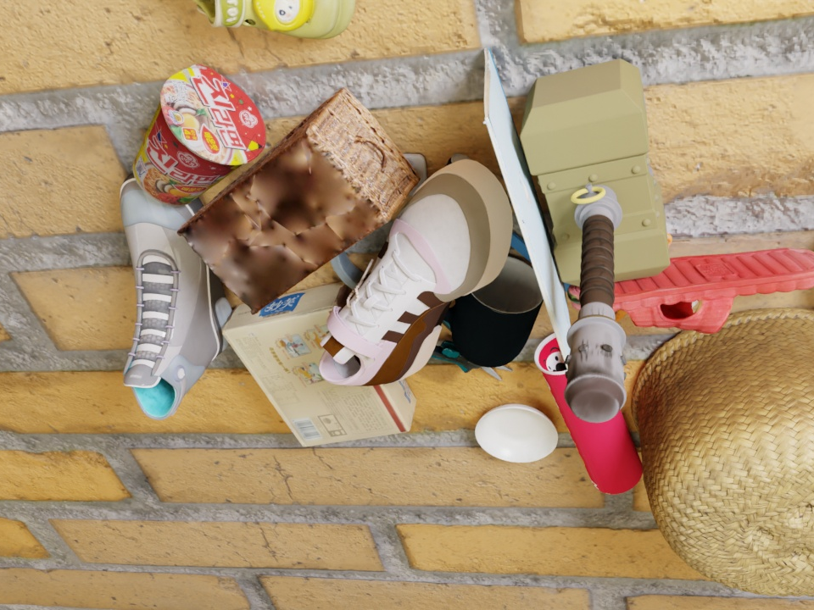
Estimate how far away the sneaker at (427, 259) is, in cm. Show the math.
Opposite edges: (490, 171), (337, 385)
Real span across the view ≈ 25.1 cm
Span in pixels = √((490 - 337)² + (385 - 171)²) = 263 px
Focal length ≈ 780 px
Depth = focal length · real span / span in pixels = 780 · 25.1 / 263 = 74.4 cm
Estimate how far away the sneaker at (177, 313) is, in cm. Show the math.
Opposite edges: (149, 194), (152, 419)
Real span across the view ≈ 23.9 cm
Span in pixels = √((152 - 149)² + (419 - 194)²) = 225 px
Depth = focal length · real span / span in pixels = 780 · 23.9 / 225 = 82.9 cm
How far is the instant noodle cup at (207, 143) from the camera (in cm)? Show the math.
Opposite edges: (133, 175), (248, 95)
Real span across the view ≈ 13.3 cm
Span in pixels = √((248 - 133)² + (175 - 95)²) = 140 px
Depth = focal length · real span / span in pixels = 780 · 13.3 / 140 = 74.1 cm
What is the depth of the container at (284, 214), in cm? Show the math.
Opposite edges: (214, 274), (385, 131)
Real span across the view ≈ 21.0 cm
Span in pixels = √((385 - 214)² + (274 - 131)²) = 223 px
Depth = focal length · real span / span in pixels = 780 · 21.0 / 223 = 73.5 cm
